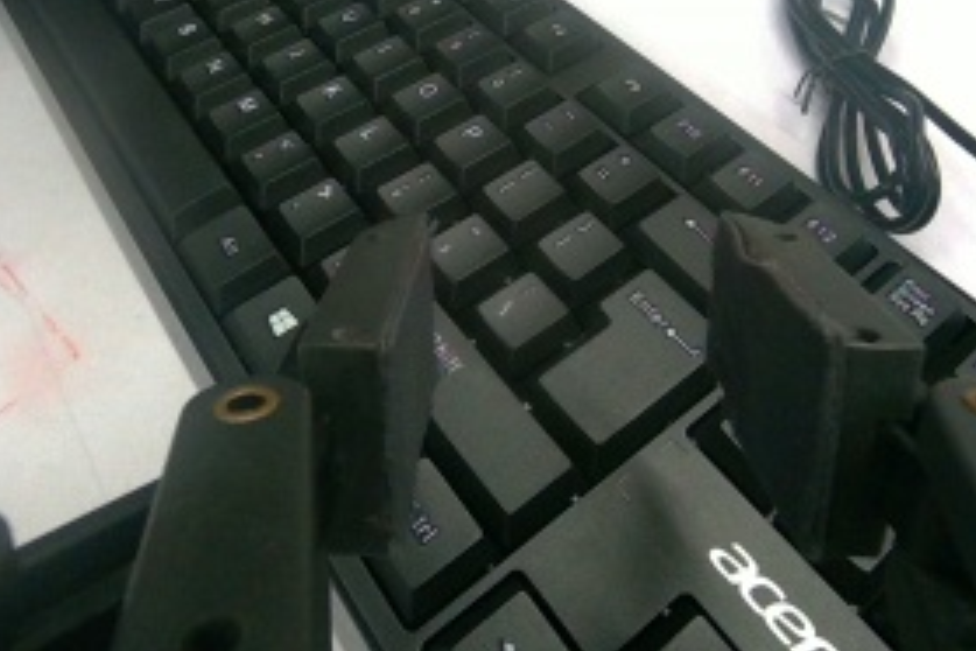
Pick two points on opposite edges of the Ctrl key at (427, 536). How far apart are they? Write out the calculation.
True span ≈ 1.7 cm
Edges: (375, 576), (465, 509)
Span in the image = sqrt((465 - 375)^2 + (576 - 509)^2) = 112 px
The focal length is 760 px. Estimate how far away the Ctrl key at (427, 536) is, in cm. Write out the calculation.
Depth = focal length * true span / span in the image = 760 * 1.7 / 112 = 11.5 cm
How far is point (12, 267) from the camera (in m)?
0.18
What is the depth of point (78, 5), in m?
0.22
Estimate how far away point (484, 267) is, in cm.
15.3
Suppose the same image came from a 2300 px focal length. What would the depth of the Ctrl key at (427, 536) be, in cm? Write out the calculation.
Depth = focal length * true span / span in the image = 2300 * 1.7 / 112 = 34.9 cm
